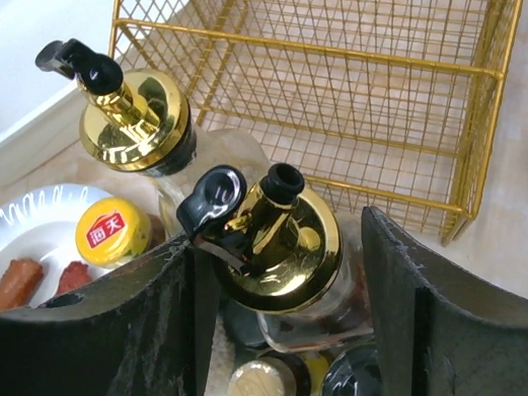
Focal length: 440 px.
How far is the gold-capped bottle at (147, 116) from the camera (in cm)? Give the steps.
Physical size ~ 3.4 cm
Opposite edges: (100, 161), (179, 87)
Size in pixels = sqrt((179 - 100)**2 + (161 - 87)**2) = 108 px
Depth = focal length * physical size / size in pixels = 440 * 3.4 / 108 = 13.9 cm
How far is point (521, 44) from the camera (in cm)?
42.0
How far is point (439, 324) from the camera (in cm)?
6.5
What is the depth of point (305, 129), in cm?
41.9
